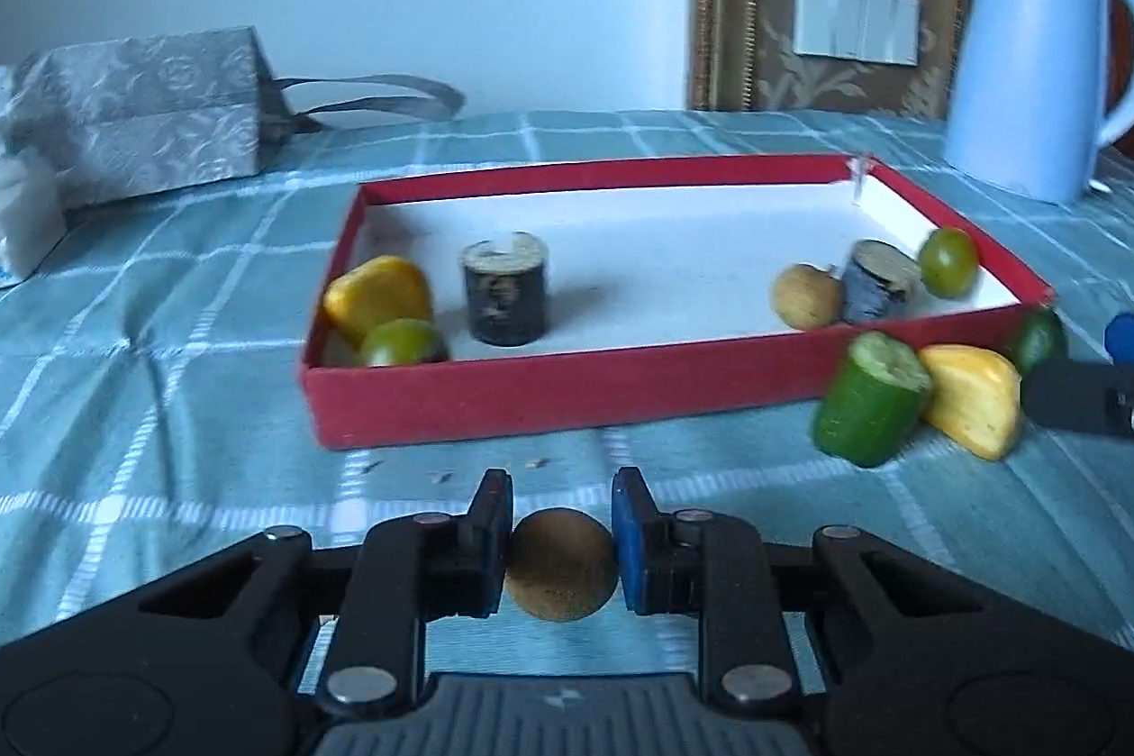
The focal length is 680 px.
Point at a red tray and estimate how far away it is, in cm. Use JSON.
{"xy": [568, 399], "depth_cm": 22.3}
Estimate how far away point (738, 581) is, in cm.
8.0
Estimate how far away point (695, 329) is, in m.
0.288
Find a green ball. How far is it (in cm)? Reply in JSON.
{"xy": [948, 261], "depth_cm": 29.4}
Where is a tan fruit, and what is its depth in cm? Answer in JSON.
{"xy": [806, 296], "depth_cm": 27.5}
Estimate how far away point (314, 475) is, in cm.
21.4
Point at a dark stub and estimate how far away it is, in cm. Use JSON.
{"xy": [505, 289], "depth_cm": 26.1}
